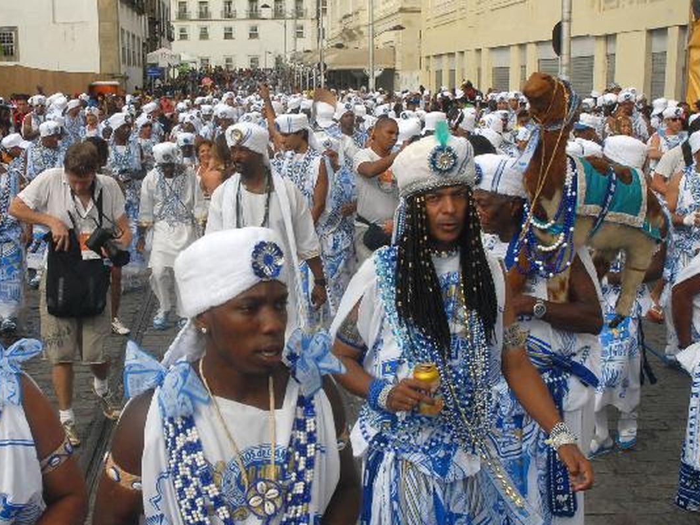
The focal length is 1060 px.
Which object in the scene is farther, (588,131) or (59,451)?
(588,131)

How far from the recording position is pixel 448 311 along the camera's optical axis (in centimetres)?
366

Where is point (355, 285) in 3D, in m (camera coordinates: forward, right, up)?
(3.83, 0.02, -0.08)

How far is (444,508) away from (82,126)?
18.4 m

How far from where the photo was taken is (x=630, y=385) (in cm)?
704

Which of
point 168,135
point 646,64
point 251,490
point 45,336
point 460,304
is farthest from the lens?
point 646,64

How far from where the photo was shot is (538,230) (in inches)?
181

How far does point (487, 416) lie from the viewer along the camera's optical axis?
3.73 m

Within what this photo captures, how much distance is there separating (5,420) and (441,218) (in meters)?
1.57

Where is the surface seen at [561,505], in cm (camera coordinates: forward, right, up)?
(450, 89, -102)

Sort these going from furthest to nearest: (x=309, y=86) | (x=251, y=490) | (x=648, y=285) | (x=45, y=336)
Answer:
(x=309, y=86), (x=648, y=285), (x=45, y=336), (x=251, y=490)

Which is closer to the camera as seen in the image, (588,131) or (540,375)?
(540,375)

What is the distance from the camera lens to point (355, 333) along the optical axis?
150 inches

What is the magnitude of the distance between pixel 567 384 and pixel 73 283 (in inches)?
140

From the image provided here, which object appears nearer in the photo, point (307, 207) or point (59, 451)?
point (59, 451)

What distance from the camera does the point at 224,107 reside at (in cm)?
1871

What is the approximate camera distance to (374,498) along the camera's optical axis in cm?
372

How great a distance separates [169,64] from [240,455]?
62.8 m

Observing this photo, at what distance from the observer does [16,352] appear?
3073mm

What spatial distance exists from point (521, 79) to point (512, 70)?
479mm

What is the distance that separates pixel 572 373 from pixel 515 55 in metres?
34.8

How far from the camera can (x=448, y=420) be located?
11.9ft

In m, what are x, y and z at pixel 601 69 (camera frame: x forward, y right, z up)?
(30.21, 7.10, 5.45)
